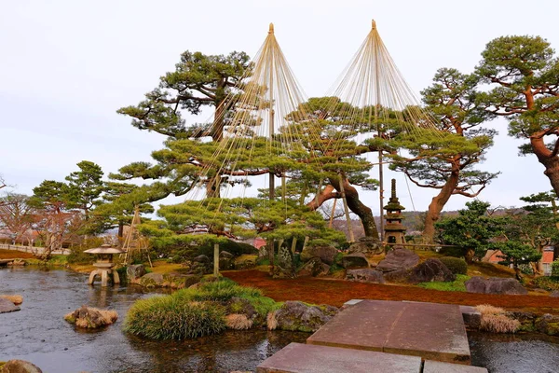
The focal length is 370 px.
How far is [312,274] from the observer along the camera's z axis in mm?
14328

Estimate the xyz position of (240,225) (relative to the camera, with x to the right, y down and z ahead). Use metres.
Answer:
(-1.20, 1.20, 11.44)

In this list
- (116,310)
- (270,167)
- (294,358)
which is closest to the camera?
(294,358)

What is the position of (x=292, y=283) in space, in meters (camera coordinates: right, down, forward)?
(0.43, 3.30, 12.64)

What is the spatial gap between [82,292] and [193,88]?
11835 mm

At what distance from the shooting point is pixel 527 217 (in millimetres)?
16203

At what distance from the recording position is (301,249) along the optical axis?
17.4 meters

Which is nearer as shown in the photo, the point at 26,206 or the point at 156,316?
the point at 156,316

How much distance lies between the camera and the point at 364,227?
21172 millimetres

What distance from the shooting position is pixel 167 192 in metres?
17.6

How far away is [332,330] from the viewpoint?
4.98 meters

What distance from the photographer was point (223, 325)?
807cm

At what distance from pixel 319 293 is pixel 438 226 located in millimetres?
7191

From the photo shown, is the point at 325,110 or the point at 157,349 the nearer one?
the point at 157,349

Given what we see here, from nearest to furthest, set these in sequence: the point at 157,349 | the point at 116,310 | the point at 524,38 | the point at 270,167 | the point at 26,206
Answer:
the point at 157,349, the point at 116,310, the point at 270,167, the point at 524,38, the point at 26,206

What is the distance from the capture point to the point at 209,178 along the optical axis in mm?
14586

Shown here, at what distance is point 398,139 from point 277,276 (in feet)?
29.5

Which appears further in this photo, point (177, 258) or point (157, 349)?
point (177, 258)

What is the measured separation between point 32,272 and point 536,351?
23.0 meters

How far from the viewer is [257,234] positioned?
11.4m

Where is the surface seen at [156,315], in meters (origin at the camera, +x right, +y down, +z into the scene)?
(-2.58, 2.69, 7.70)

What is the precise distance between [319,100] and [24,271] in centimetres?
1931

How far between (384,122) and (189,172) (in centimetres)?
878
